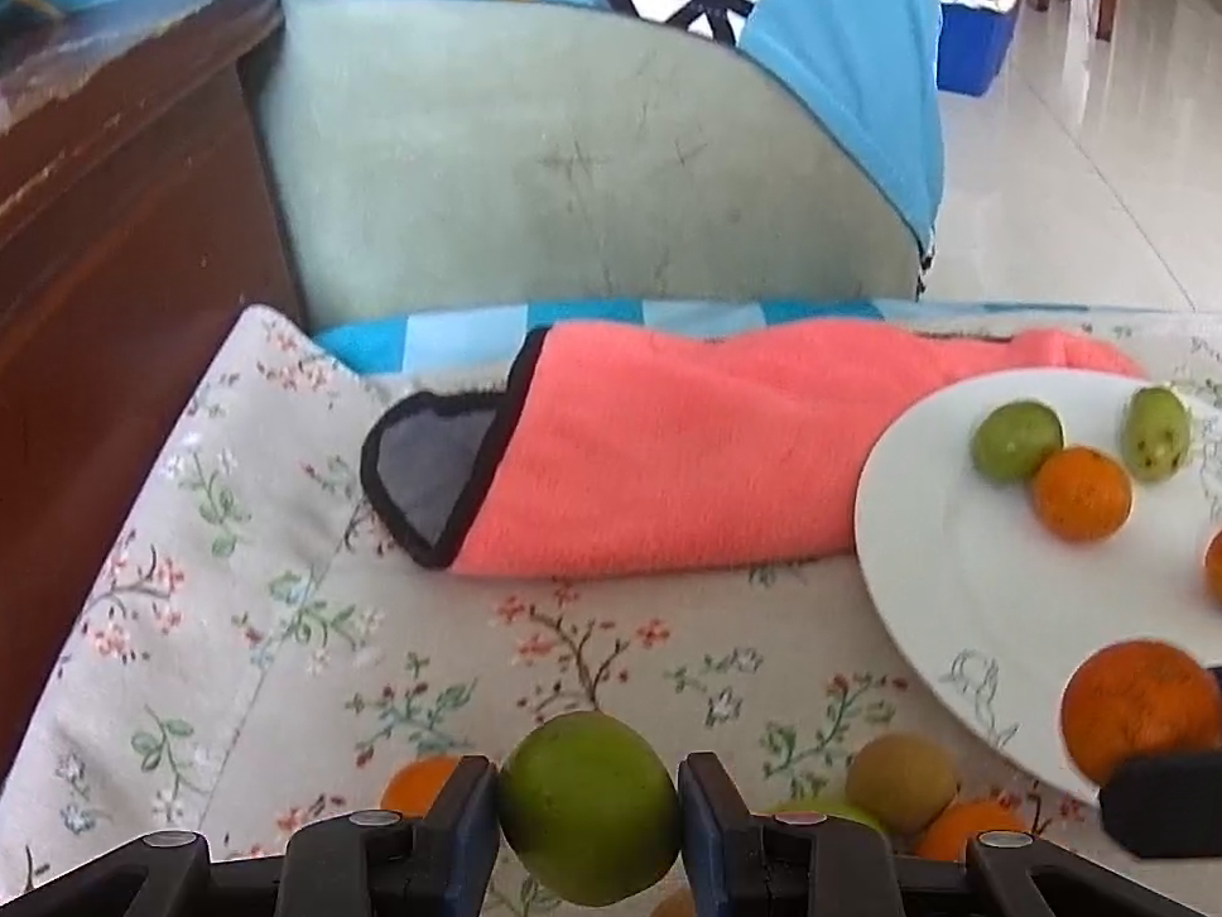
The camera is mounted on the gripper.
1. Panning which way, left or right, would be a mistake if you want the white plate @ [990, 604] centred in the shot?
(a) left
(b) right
(a)
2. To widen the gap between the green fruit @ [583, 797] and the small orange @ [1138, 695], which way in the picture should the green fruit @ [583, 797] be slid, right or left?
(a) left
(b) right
(a)
